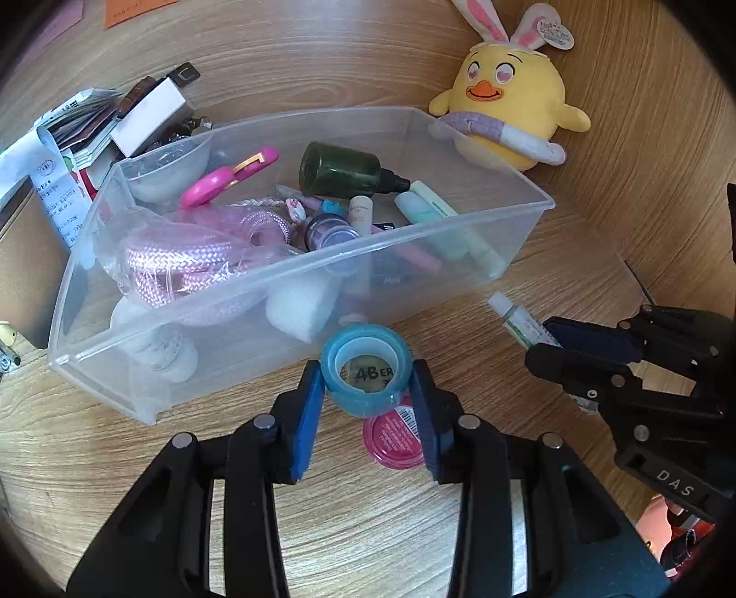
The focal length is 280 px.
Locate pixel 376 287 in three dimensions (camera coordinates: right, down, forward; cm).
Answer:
(0.3, -0.5, 11.9)

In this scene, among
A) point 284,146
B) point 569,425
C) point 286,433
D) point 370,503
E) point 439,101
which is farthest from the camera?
point 439,101

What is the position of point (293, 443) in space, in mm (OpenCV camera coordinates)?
(-21, 42, 72)

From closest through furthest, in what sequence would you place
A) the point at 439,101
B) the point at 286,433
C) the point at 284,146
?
the point at 286,433 → the point at 284,146 → the point at 439,101

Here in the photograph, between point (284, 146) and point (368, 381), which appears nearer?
point (368, 381)

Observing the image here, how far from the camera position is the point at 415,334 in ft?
0.530

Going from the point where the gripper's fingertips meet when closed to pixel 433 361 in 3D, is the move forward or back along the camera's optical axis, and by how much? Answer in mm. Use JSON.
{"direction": "forward", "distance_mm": 21}

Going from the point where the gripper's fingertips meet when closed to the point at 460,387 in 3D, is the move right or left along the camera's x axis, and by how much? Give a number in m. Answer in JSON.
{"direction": "right", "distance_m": 0.051}

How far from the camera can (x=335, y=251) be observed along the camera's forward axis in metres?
0.089

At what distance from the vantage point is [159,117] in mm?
151

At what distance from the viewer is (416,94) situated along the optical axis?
1.011ft

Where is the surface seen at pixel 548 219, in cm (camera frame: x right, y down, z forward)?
(20.1, -8.8, 26.2)

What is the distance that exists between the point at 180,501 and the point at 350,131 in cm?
25.1

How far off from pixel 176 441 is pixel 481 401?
0.143m

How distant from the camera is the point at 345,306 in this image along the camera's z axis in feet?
0.393

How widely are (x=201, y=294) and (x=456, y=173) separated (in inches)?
7.89

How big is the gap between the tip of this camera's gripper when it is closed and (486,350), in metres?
0.077

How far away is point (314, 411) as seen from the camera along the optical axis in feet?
0.311

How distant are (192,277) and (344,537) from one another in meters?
0.126

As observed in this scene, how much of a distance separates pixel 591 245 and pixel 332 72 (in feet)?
1.178

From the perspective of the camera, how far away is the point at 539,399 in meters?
0.140

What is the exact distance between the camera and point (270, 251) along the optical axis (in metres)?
0.114

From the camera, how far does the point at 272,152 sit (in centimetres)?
12.6

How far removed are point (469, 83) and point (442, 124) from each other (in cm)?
13.3

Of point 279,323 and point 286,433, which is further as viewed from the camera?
point 279,323

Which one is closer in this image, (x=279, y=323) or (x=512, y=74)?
(x=279, y=323)

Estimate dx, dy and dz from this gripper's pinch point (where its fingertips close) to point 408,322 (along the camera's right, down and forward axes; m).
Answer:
(0.024, -0.021, 0.036)
